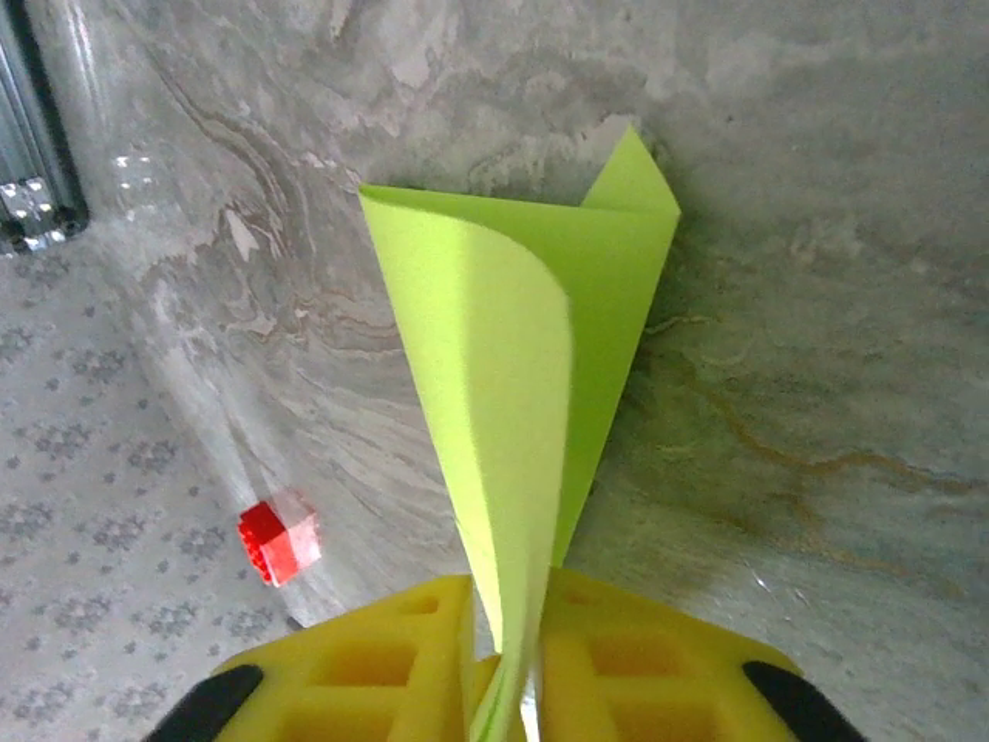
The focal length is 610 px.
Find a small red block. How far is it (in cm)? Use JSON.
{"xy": [280, 538], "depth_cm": 41.4}
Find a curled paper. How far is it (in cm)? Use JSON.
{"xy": [526, 340], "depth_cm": 9.6}
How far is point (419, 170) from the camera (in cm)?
11.6
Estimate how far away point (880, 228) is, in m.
0.062
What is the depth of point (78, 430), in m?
0.640
